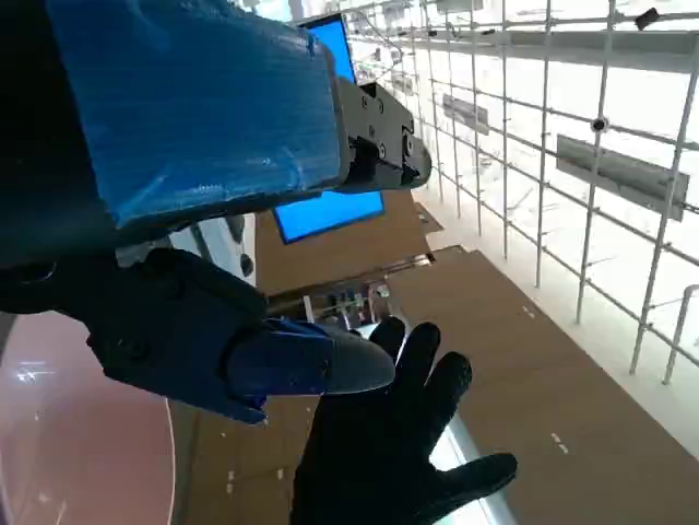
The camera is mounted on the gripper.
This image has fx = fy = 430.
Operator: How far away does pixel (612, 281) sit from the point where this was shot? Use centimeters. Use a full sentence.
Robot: The estimated depth of pixel (612, 281) from the camera is 309.9cm.
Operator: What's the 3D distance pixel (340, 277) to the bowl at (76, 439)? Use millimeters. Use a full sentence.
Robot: The distance of pixel (340, 277) from the bowl at (76, 439) is about 3712mm.
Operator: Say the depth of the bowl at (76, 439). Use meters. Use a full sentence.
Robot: Seen from the camera, the bowl at (76, 439) lies at a depth of 0.260m.
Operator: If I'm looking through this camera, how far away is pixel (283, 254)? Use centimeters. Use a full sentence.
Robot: Relative to the camera, pixel (283, 254) sits at a depth of 396.2cm.
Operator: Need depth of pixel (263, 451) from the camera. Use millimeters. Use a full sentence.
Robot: Along the camera's viewing axis, pixel (263, 451) is 2346mm out.
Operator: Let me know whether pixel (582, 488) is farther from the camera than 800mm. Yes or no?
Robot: Yes.
